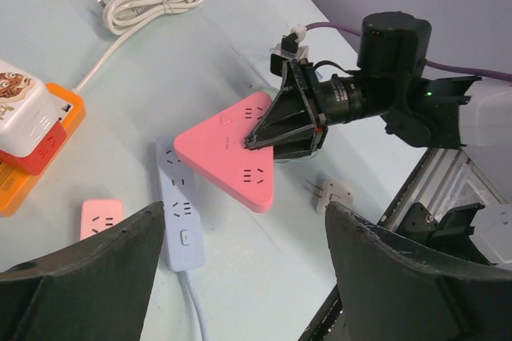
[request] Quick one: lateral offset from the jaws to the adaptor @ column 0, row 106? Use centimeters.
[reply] left 18.6 centimeters
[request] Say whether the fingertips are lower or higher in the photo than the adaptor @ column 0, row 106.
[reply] lower
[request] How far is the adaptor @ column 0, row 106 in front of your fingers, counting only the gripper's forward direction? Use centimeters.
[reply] 10.4 centimeters
